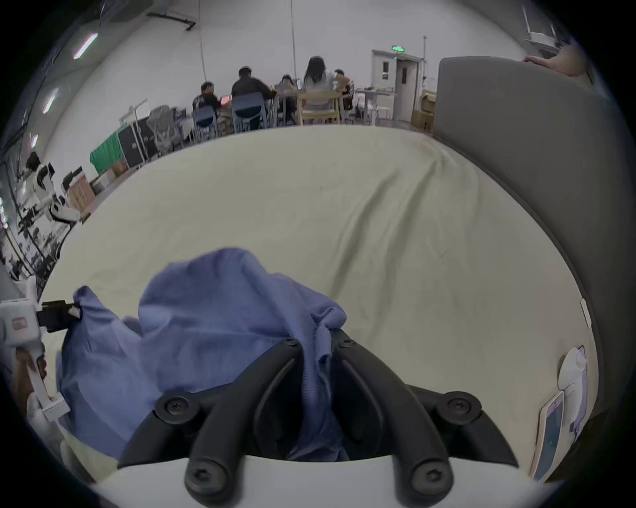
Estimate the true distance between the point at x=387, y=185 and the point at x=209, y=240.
About 35.3 cm apart.
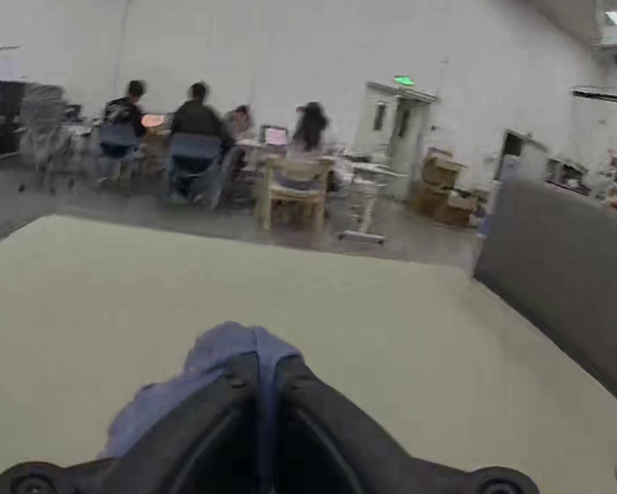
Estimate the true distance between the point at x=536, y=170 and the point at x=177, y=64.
About 891.3 cm apart.
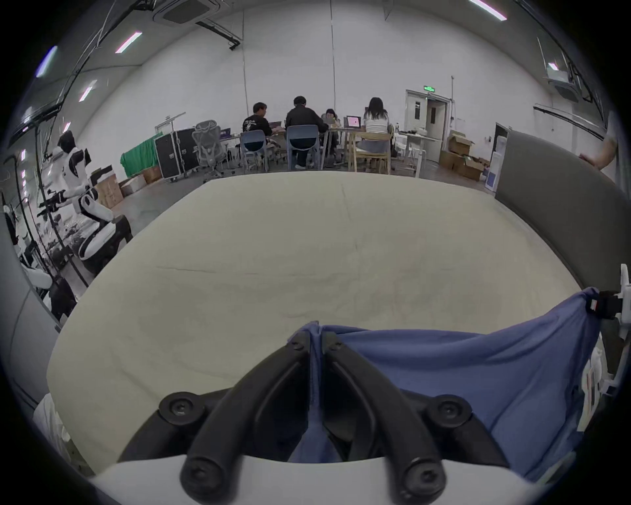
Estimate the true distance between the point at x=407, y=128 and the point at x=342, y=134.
About 236.3 cm apart.
